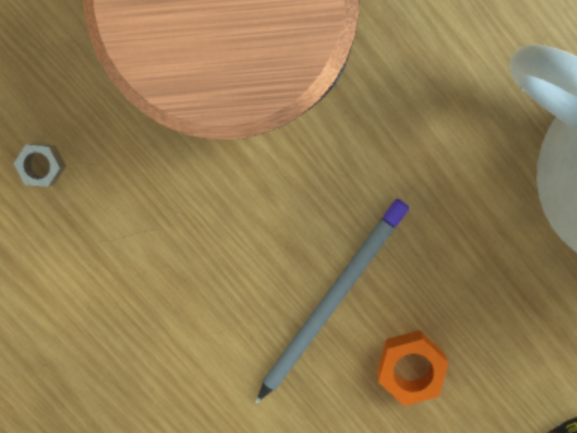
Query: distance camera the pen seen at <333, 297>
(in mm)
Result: That's 334 millimetres.
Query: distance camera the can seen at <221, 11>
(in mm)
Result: That's 219 millimetres.
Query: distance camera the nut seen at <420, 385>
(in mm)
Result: That's 337 millimetres.
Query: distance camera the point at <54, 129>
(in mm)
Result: That's 338 millimetres.
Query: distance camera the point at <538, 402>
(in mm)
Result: That's 343 millimetres.
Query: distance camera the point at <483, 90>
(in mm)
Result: That's 325 millimetres.
